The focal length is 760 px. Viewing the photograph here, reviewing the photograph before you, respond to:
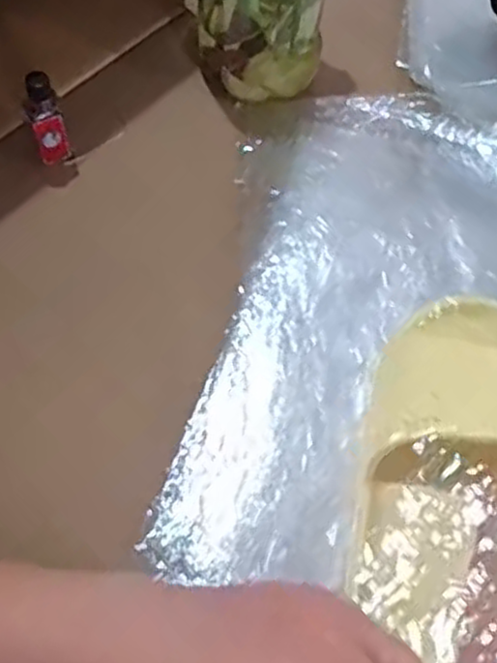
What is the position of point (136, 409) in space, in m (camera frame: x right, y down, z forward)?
(-0.093, 0.062, 0.660)

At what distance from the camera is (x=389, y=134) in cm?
60.9

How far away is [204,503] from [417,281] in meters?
0.211

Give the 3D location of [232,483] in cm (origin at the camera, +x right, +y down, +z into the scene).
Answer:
(-1.0, 8.9, 49.4)

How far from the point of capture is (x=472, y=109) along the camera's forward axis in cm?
60.8

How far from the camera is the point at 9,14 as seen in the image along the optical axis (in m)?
0.594

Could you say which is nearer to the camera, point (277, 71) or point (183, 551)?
point (183, 551)

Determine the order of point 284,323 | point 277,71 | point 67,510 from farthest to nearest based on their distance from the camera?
point 67,510 > point 277,71 > point 284,323

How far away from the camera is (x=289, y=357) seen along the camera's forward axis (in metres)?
0.526

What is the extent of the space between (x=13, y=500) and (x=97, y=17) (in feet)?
1.336

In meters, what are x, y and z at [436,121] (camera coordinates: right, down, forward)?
(0.159, -0.176, 0.616)

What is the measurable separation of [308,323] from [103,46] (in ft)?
1.039

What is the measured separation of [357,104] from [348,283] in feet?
0.571

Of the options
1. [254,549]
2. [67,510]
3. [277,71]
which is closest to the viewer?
[254,549]

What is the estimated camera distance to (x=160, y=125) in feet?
1.955

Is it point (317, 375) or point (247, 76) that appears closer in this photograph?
point (317, 375)

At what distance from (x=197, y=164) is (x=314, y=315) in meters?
0.163

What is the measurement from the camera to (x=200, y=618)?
0.356 m

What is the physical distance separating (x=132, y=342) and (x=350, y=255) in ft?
0.667

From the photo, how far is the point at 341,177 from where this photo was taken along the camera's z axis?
1.920 feet

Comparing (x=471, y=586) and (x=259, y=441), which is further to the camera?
(x=259, y=441)

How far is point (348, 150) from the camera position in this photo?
59.9 centimetres

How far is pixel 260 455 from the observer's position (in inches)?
19.74
